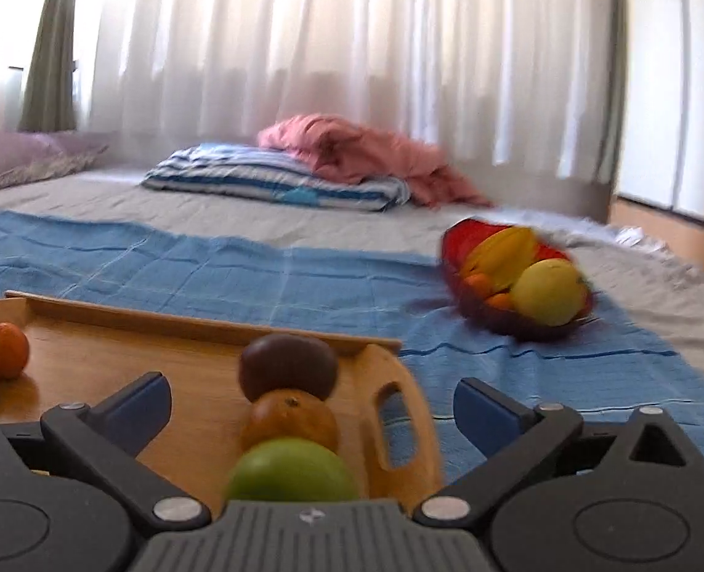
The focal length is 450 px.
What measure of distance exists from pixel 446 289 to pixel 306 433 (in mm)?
402

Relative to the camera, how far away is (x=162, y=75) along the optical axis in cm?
155.8

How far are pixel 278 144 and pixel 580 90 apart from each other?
1.268 m

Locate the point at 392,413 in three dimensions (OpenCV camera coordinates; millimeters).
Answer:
(29, 90, 318)

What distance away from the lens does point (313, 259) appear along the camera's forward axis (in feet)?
2.149

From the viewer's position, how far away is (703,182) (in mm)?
1047

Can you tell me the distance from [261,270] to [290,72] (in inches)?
49.85

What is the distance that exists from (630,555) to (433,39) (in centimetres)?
180.1

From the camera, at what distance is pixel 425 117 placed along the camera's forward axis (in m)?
1.638

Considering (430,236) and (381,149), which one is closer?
(430,236)

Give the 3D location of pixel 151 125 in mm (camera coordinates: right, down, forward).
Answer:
(-779, -628, 1608)

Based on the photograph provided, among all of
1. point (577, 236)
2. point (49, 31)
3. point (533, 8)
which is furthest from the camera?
point (533, 8)

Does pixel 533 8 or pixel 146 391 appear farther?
pixel 533 8

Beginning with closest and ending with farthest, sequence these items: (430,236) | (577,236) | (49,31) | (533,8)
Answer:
(430,236), (577,236), (49,31), (533,8)

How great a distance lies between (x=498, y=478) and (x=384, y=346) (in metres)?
0.329

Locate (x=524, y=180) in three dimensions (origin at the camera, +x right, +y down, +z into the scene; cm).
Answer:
(69.9, -41.4, 172.9)

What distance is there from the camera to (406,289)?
0.593m

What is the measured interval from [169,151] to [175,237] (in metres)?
1.171

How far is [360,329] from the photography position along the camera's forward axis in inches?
18.56

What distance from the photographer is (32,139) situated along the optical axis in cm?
125.0

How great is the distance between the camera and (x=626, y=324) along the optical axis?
21.45 inches

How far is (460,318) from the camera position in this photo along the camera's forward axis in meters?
0.522

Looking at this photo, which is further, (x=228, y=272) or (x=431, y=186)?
(x=431, y=186)
